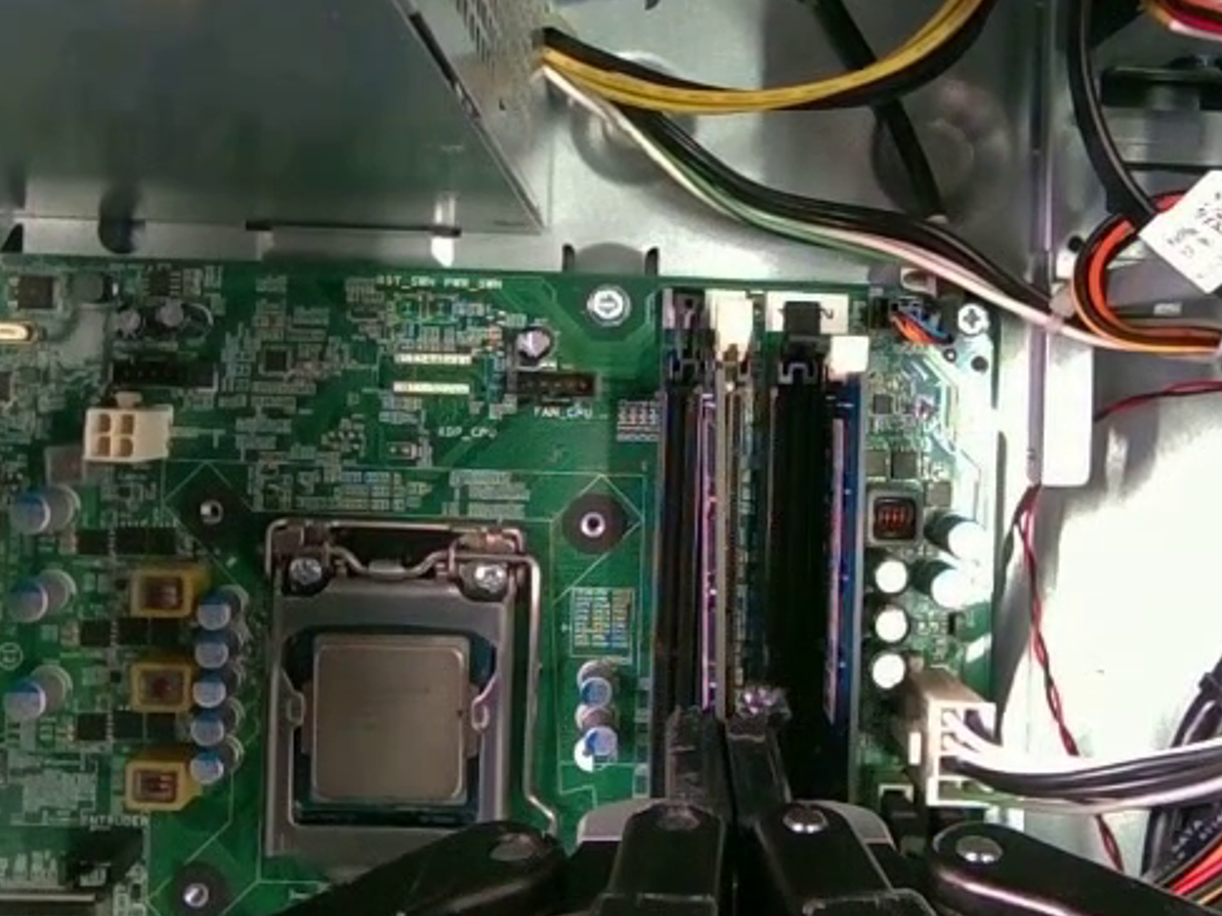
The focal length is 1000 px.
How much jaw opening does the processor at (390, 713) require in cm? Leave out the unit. 3.1
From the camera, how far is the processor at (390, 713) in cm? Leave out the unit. 19.0
